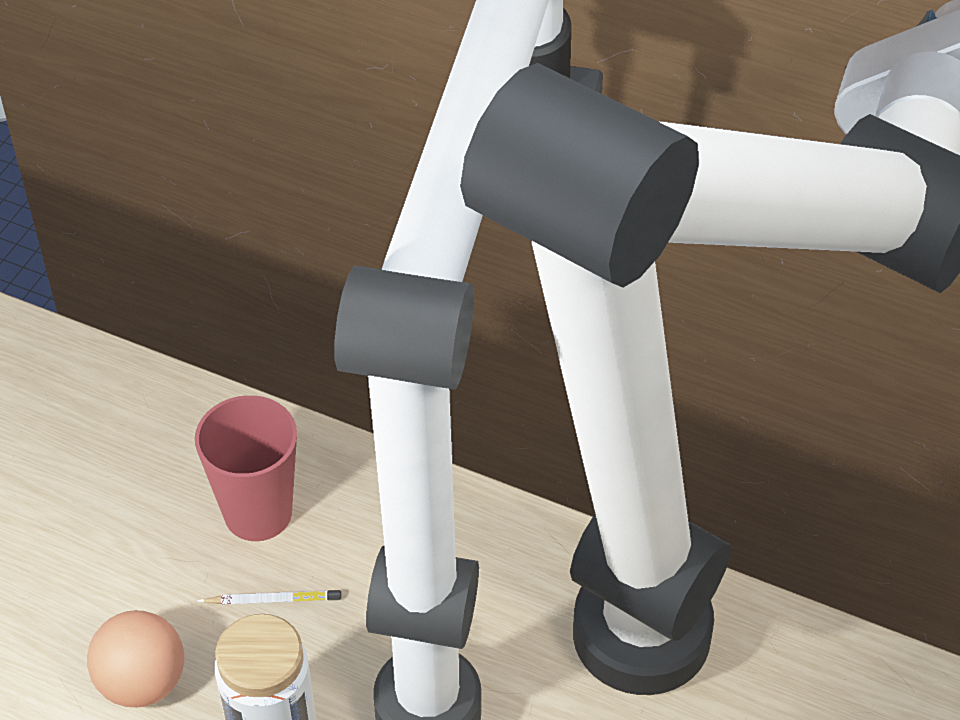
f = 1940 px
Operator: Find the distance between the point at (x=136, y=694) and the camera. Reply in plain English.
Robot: The point at (x=136, y=694) lies at roughly 1.32 m from the camera.
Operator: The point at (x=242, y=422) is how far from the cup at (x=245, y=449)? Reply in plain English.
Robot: From the cup at (x=245, y=449) to the point at (x=242, y=422) it is 0.03 m.
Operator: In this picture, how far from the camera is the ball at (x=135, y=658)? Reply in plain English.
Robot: From where the picture was taken, the ball at (x=135, y=658) is about 1.31 m away.
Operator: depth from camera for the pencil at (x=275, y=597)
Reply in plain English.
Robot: Measured from the camera, the pencil at (x=275, y=597) is 1.41 m away.
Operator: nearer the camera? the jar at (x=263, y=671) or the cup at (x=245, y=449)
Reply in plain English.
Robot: Of the cup at (x=245, y=449) and the jar at (x=263, y=671), the one nearer the lens is the jar.
